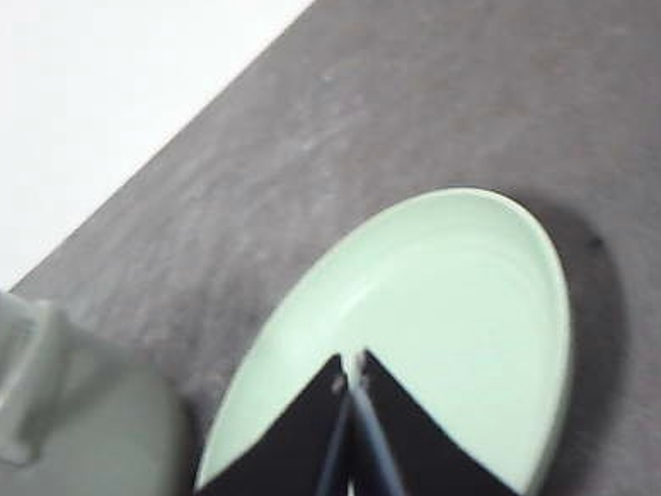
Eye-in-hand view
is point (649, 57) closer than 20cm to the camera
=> no
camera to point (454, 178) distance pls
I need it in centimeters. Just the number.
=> 39.8
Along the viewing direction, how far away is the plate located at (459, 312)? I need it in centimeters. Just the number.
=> 32.5
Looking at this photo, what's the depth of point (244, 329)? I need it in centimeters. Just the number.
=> 48.2
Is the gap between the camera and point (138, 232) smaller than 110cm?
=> yes
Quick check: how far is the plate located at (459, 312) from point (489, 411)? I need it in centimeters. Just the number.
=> 5.4
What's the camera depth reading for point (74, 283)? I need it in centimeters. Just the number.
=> 85.9
